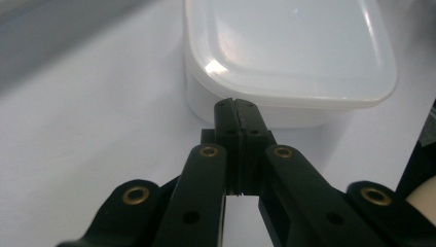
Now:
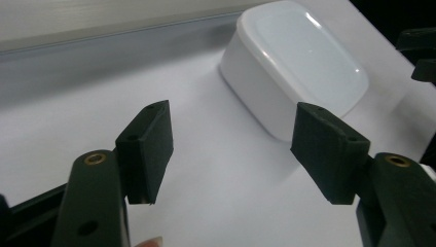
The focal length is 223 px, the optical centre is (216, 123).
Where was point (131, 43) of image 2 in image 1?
[32, 26]
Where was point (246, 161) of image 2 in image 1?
hidden
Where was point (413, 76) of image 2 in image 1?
out of view
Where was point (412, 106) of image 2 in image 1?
out of view
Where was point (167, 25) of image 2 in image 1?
out of view
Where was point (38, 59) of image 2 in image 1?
out of view
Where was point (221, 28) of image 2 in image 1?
out of view
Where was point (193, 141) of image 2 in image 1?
[147, 133]
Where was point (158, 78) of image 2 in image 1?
[83, 64]
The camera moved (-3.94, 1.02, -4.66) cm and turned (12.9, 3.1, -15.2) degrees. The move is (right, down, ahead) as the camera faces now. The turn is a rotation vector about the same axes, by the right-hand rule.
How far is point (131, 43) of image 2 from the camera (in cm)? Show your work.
Same point in image 1: (32, 26)
Lens distortion: small
Corrected for the turn = (32, 26) rotated by (-12.9, -3.1, 15.2) degrees = (54, 35)
Disparity in x = 54 - 131 = -77 px
Pixels from centre = 54 - 216 = -162 px
Depth = (focal length * move right - pixels from centre * move ahead) / disparity = (223 * (-3.94) - (-162) * (-4.66)) / (-77) = (-878.62 - 754.92) / (-77) = -1633.54 / (-77) = 21.2 cm
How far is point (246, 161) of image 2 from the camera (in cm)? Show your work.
Same point in image 1: hidden, so can't triangulate
Estimated depth: about 19.9 cm
